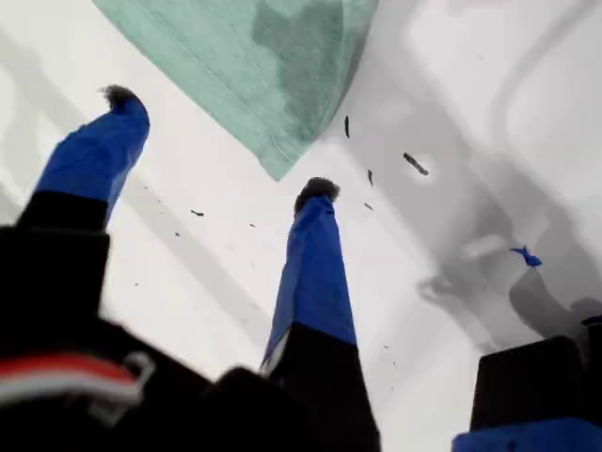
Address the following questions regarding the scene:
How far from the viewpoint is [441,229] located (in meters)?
0.225

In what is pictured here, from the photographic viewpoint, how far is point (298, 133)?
23.6 centimetres

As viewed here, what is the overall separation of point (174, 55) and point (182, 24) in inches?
0.73

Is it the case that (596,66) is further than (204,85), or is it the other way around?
(204,85)

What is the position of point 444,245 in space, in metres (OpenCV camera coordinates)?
(0.072, 0.009, 0.229)

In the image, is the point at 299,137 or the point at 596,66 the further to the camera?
the point at 299,137

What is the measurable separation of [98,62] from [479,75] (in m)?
0.227

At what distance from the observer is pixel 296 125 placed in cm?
23.5

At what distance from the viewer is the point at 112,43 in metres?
0.276

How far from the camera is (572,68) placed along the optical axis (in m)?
0.169

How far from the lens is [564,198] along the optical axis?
0.626ft

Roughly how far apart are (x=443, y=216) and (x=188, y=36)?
0.161 meters

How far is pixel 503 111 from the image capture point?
0.186 m

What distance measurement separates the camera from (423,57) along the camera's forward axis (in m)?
0.189

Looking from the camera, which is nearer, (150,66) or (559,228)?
(559,228)

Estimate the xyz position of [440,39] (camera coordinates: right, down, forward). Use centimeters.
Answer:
(5.6, -7.4, 18.2)

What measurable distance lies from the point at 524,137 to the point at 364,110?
0.068 m

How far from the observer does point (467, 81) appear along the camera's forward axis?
0.187 m

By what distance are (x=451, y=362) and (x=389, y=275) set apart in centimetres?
6.1

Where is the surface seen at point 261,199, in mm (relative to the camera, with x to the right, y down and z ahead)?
(-22, -17, 274)

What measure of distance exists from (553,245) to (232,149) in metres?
0.171
